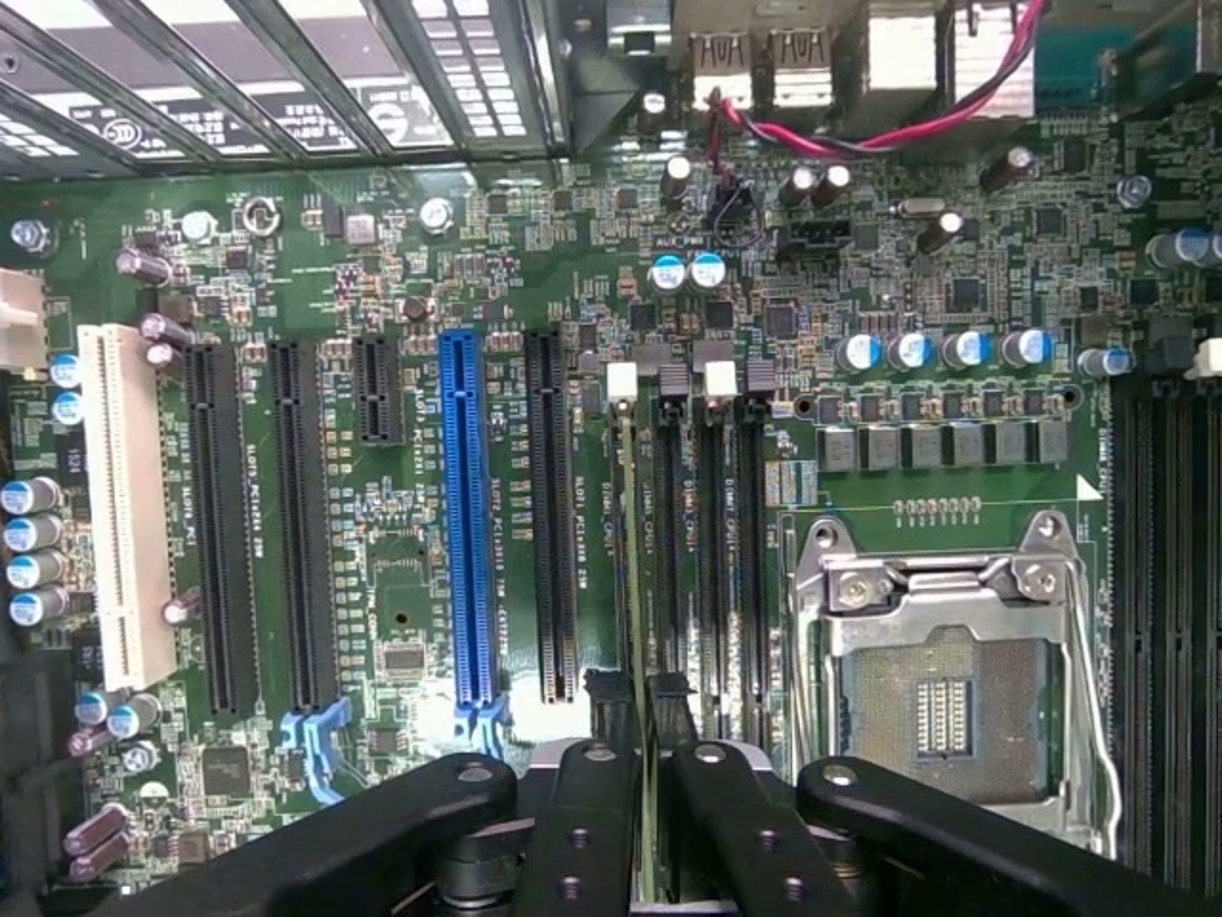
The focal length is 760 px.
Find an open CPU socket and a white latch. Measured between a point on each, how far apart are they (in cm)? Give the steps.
Open CPU socket: pixel (946, 705), depth ≈ 18.6 cm
White latch: pixel (621, 379), depth ≈ 16.9 cm
Difference across the image ≈ 11.3 cm
Depth difference = 18.6 − 16.9 = 1.7 cm
Straight-line distance = √(difference across the image² + depth difference²) = √(11.3² + 1.7²) = 11.4 cm
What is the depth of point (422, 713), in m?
0.189
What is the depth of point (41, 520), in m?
0.181
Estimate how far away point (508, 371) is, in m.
0.184
